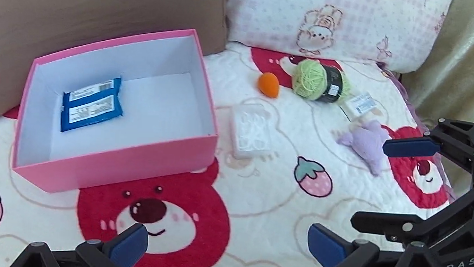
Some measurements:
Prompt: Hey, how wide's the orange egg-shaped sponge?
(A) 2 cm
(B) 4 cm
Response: (B)

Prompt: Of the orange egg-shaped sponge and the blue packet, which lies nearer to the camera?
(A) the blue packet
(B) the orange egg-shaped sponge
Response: (A)

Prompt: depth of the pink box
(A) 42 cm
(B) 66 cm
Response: (A)

